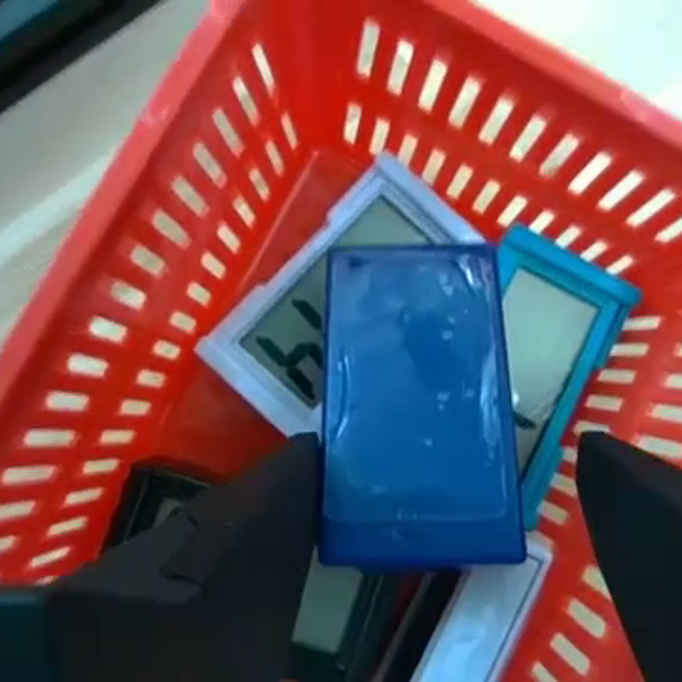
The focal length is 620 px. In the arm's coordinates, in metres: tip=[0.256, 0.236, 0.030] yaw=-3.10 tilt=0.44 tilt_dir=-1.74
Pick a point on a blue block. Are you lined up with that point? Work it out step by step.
Blue block: at (417, 408)
Spot straight below the gripper: (454, 453)
Gap right in the picture ≈ -0.007 m
Gap up in the picture ≈ 0.008 m
Picture right, in the arm's axes = (cos(yaw), sin(yaw)) = (cos(-3.10), sin(-3.10)) = (-0.999, -0.042)
Picture up, in the arm's axes = (-sin(yaw), cos(yaw)) = (0.042, -0.999)
Move = gap right × picture right + gap up × picture up = -0.007 × (-0.999, -0.042) + 0.008 × (0.042, -0.999) = (0.007, -0.008) m
New position = tip + move = (0.256, 0.236) + (0.007, -0.008) = (0.263, 0.228) m
Length of the move = √(0.007² + (-0.008)²) = 0.011 m
Lined up (within 0.02 m)? 0.011 < 0.02, so yes
